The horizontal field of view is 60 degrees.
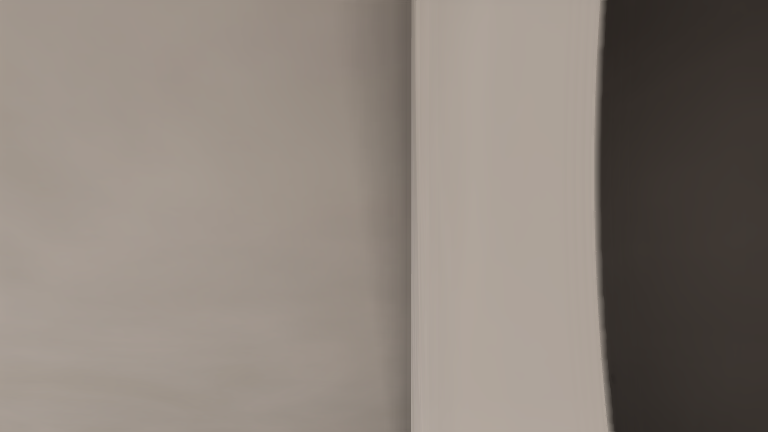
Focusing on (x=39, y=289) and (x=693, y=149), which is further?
(x=39, y=289)

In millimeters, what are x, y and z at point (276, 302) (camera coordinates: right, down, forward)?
(-106, 85, 653)

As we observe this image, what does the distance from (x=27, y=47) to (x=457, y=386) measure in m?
0.366

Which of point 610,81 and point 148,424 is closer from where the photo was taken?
point 610,81

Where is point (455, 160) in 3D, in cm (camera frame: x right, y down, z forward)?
(0.7, -0.6, 6.9)

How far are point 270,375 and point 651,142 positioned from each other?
768mm

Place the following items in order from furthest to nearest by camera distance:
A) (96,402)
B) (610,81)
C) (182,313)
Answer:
(96,402) → (182,313) → (610,81)

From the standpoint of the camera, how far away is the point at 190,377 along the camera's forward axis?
2.827ft

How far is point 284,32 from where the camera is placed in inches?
13.73

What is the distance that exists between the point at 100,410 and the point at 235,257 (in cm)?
58.7

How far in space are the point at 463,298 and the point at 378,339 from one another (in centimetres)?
69.1

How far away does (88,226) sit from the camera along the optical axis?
52.4cm

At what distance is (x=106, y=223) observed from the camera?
1.707 ft

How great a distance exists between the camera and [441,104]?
0.092m

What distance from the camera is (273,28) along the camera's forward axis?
34.6cm

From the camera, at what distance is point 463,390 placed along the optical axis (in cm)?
6.4

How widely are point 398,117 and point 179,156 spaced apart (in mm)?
151

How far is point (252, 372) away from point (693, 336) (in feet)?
2.527

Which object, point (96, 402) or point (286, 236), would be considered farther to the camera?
point (96, 402)

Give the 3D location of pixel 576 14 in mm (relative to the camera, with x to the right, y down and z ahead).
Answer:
(6, -6, 21)

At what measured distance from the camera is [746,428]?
0.109 meters

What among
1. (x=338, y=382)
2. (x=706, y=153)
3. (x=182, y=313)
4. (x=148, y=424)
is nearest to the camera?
(x=706, y=153)

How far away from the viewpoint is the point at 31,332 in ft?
2.373
